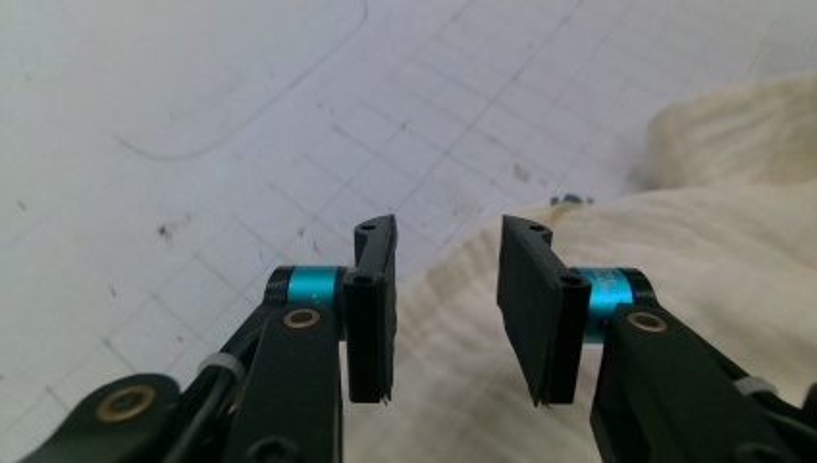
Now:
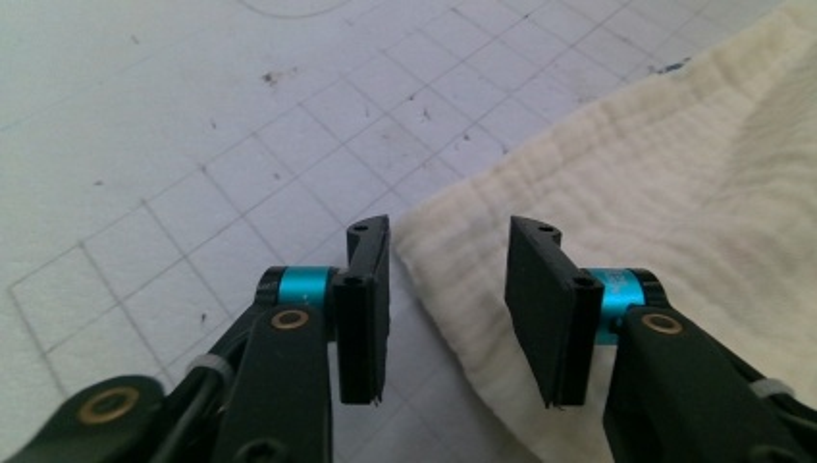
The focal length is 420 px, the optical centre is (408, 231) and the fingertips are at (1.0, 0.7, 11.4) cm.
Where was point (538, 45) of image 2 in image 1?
[415, 157]
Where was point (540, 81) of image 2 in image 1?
[418, 197]
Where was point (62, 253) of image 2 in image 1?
out of view
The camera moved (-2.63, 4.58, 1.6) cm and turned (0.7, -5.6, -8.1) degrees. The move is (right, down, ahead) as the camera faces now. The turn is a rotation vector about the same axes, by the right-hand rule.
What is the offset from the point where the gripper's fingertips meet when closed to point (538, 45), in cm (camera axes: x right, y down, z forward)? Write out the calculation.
In image 1: (415, 157)
Lens distortion: small
Corrected for the turn = (415, 157) rotated by (-0.7, 5.6, 8.1) degrees = (466, 166)
Disparity in y = 166 − 45 = 121 px
Pixels from centre = 166 − 231 = -65 px
Depth = (focal length × move down − pixels from centre × move ahead) ÷ disparity = (420 × 4.58 − (-65) × 1.6) ÷ 121 = (1923.6 − (-104)) ÷ 121 = 2027.6 ÷ 121 = 16.8 cm
Right of the camera = (x − centre x) × depth ÷ focal length = (538 − 408) × 16.8 ÷ 420 = 5.2 cm
Down from the camera = (y − centre y) × depth ÷ focal length = (45 − 231) × 16.8 ÷ 420 = -7.4 cm
Offset = (right, down, depth) − fingertips = (5.2, -7.4, 16.8) − (1.0, 0.7, 11.4) = (4.2, -8.1, 5.4) cm
Between the fingers? no
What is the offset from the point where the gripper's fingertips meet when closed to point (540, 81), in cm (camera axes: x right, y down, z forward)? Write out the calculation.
In image 1: (418, 197)
Lens distortion: small
Corrected for the turn = (418, 197) rotated by (-0.7, 5.6, 8.1) degrees = (464, 207)
Disparity in y = 207 − 81 = 126 px
Pixels from centre = 207 − 231 = -24 px
Depth = (focal length × move down − pixels from centre × move ahead) ÷ disparity = (420 × 4.58 − (-24) × 1.6) ÷ 126 = (1923.6 − (-38.4)) ÷ 126 = 1962 ÷ 126 = 15.6 cm
Right of the camera = (x − centre x) × depth ÷ focal length = (540 − 408) × 15.6 ÷ 420 = 4.9 cm
Down from the camera = (y − centre y) × depth ÷ focal length = (81 − 231) × 15.6 ÷ 420 = -5.6 cm
Offset = (right, down, depth) − fingertips = (4.9, -5.6, 15.6) − (1.0, 0.7, 11.4) = (3.9, -6.3, 4.2) cm
Between the fingers? no
